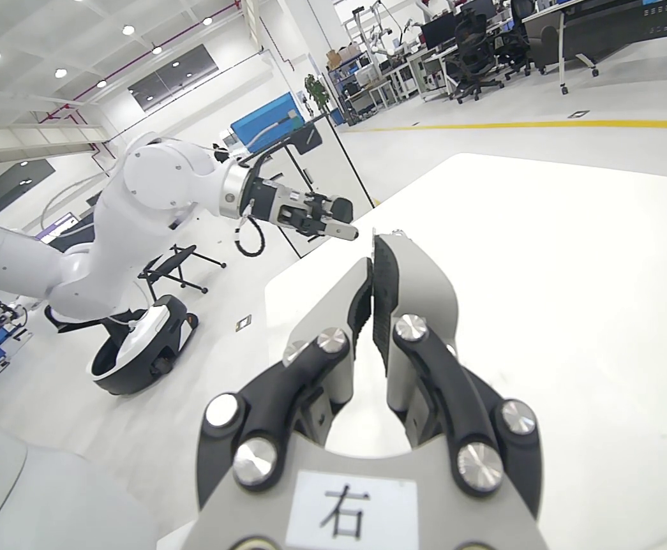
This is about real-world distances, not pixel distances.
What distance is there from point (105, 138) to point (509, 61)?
7175 mm

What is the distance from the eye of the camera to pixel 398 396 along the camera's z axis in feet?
0.304

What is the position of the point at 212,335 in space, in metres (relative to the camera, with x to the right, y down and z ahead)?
(-0.936, 0.467, 2.504)

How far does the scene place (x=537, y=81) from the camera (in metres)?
3.040

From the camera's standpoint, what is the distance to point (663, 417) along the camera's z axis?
18.3 cm

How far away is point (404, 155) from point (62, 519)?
3.705 metres

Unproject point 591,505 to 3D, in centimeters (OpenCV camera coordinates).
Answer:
(16.3, 14.8, 17.7)

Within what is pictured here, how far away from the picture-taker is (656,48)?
6.893 ft

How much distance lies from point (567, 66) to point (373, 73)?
317.6cm

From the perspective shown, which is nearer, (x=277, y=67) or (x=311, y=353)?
(x=311, y=353)

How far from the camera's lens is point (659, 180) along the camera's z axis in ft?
1.067

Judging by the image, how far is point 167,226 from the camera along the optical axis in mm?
422

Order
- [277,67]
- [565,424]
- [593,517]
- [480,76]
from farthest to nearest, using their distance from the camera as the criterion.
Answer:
[277,67]
[480,76]
[565,424]
[593,517]

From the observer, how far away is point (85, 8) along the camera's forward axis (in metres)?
3.440

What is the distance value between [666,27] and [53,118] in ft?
27.257

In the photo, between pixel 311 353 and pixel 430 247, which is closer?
pixel 311 353

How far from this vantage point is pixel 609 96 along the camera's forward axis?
6.296ft

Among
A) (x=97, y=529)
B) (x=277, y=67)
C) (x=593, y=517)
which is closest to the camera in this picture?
(x=593, y=517)

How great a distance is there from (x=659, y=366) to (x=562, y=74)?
11.367 feet

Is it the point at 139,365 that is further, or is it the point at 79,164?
the point at 79,164

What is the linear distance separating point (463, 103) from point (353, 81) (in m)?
2.195

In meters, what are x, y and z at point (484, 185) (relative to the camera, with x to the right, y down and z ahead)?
(0.291, -0.173, 0.548)

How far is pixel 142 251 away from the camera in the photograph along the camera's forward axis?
43.6 centimetres
